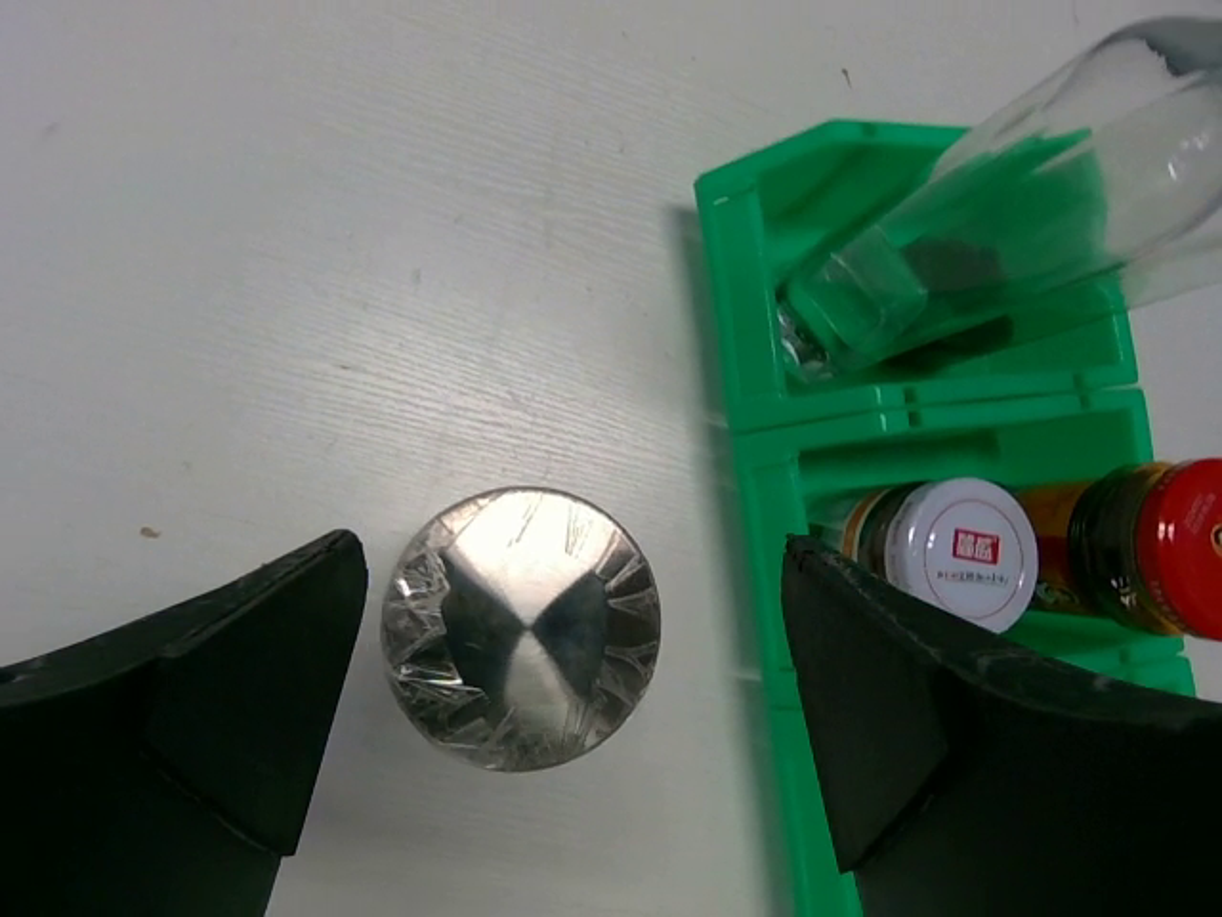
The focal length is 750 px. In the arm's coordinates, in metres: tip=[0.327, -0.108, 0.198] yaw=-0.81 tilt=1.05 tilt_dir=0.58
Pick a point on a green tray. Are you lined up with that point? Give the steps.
Green tray: at (787, 201)
Where the gripper would land if lowered straight down: (533, 553)
Gap right in the picture ≈ 0.146 m
Gap up in the picture ≈ 0.169 m
Picture right, in the arm's axes = (cos(yaw), sin(yaw)) = (cos(-0.81), sin(-0.81)) = (0.689, -0.724)
Picture up, in the arm's axes = (-sin(yaw), cos(yaw)) = (0.724, 0.689)
Move = gap right × picture right + gap up × picture up = 0.146 × (0.689, -0.724) + 0.169 × (0.724, 0.689) = (0.223, 0.011) m
New position = tip + move = (0.327, -0.108) + (0.223, 0.011) = (0.550, -0.097) m
Length of the move = √(0.223² + 0.011²) = 0.223 m
Lined up (within 0.02 m)? 0.223 ≥ 0.02, so no
